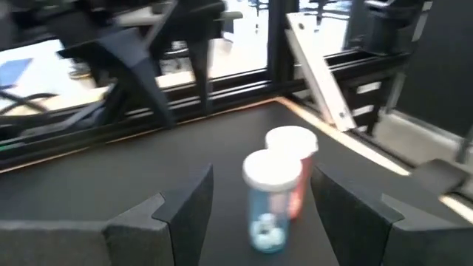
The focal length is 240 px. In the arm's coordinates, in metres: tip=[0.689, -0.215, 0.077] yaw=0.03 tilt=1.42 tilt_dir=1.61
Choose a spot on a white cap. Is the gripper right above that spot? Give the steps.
White cap: pixel (271, 169)
Going straight down, the gripper lands at: (260, 186)
Error right in the picture ≈ 0.006 m
Error up in the picture ≈ 0.010 m
Picture right, in the arm's axes = (cos(yaw), sin(yaw)) = (cos(0.03), sin(0.03)) = (1.000, 0.030)
Picture up, in the arm's axes = (-sin(yaw), cos(yaw)) = (-0.030, 1.000)
Move = error right × picture right + error up × picture up = 0.006 × (1.000, 0.030) + 0.010 × (-0.030, 1.000) = (0.006, 0.010) m
Target = tip + move = (0.689, -0.215) + (0.006, 0.010) = (0.695, -0.205) m
Distance to move = √(0.006² + 0.010²) = 0.012 m
Lined up (within 0.02 m)? 0.012 < 0.02, so yes
